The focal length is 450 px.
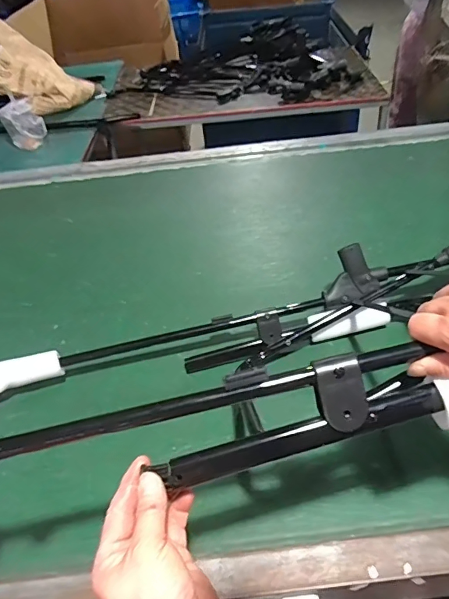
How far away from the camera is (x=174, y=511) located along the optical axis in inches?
14.89

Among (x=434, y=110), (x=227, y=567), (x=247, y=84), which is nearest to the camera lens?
(x=227, y=567)

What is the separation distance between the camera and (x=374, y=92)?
4.812ft

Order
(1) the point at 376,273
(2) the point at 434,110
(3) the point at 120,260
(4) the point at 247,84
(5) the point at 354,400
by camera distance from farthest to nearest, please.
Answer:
(4) the point at 247,84, (2) the point at 434,110, (3) the point at 120,260, (1) the point at 376,273, (5) the point at 354,400

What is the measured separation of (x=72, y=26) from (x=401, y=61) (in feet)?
5.358

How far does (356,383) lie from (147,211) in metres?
0.793

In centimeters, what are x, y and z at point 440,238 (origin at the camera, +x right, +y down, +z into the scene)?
(43.4, -12.3, 88.9)

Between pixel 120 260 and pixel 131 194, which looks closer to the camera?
pixel 120 260

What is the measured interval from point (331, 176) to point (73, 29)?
78.61 inches

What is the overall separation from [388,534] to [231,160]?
3.060 feet

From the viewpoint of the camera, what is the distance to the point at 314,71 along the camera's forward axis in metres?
1.468

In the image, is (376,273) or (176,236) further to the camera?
(176,236)

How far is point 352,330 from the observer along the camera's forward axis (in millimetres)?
707

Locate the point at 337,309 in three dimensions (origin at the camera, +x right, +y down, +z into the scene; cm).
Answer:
(17.9, 1.5, 70.7)

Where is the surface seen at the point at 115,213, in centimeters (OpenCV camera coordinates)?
(-24.8, -19.6, 105.5)

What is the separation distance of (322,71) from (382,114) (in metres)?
0.245

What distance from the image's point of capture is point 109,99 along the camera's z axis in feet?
5.047

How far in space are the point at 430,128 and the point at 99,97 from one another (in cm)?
107.8

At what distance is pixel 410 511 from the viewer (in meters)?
0.523

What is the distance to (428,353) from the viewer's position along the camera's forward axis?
34.8cm

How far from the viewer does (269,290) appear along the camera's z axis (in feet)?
2.676

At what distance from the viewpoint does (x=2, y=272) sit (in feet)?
3.079

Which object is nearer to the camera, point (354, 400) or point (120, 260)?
point (354, 400)
